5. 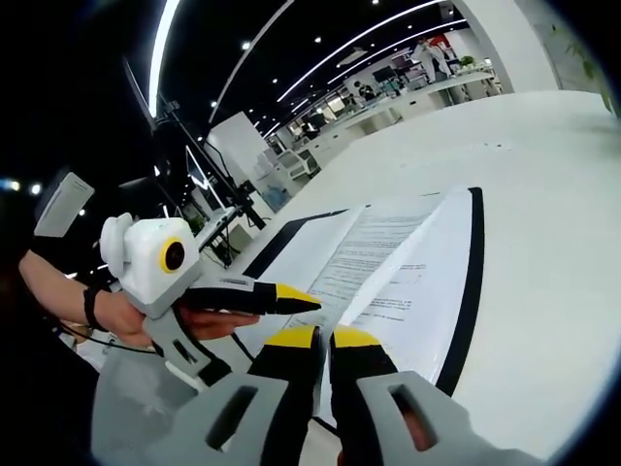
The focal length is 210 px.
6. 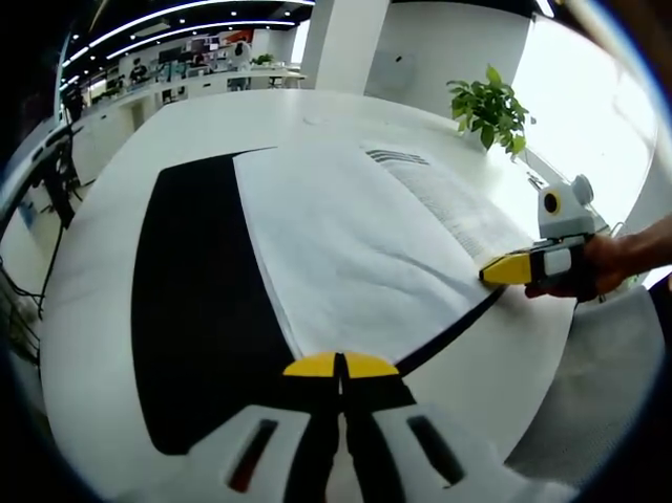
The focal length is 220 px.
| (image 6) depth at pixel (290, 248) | 6.6 inches |
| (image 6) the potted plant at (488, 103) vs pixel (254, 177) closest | pixel (254, 177) |
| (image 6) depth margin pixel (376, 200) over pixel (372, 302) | 3.2 inches |
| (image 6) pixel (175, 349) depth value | 3.9 inches |
